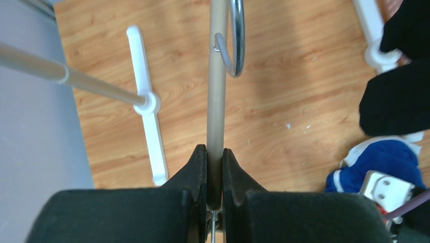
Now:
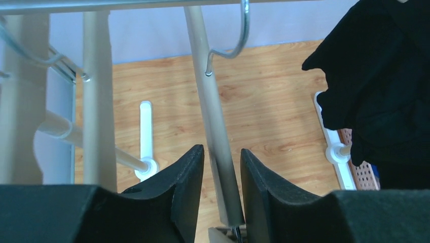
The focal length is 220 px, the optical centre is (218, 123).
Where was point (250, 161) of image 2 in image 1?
on the gripper
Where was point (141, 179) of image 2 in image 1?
[142, 115]
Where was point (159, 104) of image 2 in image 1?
[149, 28]
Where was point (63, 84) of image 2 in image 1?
[44, 24]
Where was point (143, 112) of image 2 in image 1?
[131, 41]
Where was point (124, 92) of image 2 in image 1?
[108, 21]
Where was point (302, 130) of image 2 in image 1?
[332, 30]
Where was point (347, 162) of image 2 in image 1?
[396, 62]
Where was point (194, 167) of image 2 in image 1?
on the gripper
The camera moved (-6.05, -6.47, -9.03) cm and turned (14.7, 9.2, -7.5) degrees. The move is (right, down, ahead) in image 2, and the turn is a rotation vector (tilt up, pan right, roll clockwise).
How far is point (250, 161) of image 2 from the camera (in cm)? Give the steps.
In image 1: it moves with the camera, so can't triangulate
Estimated depth ~ 11.3 cm
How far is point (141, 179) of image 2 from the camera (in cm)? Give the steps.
In image 1: (142, 115)
Lens distortion: small
With the camera's turn undone = (142, 115) rotated by (-14.7, -9.2, 7.5) degrees = (96, 160)
Disparity in x = 96 - 141 = -45 px
Pixels from centre = 96 - 218 = -122 px
Depth = (focal length * move right - pixels from centre * move ahead) / disparity = (220 * (-6.05) - (-122) * (-9.03)) / (-45) = (-1331 - 1101.66) / (-45) = -2432.66 / (-45) = 54.1 cm
